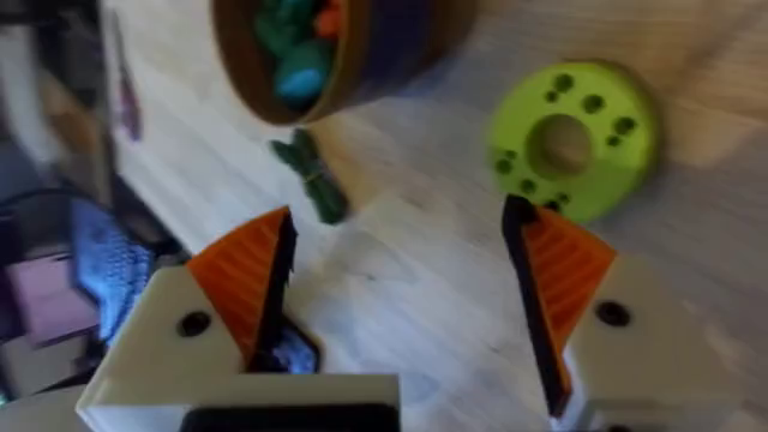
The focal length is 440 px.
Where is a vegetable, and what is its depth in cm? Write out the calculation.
Position in the image: (313, 180)
Edges: (290, 140), (343, 218)
Apparent size = √((343 − 290)² + (218 − 140)²) = 94 px
True size ≈ 9.8 cm
Depth = focal length × true size ÷ apparent size = 440 × 9.8 ÷ 94 = 45.9 cm
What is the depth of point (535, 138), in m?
0.267
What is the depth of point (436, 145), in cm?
33.8
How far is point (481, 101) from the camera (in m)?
0.304
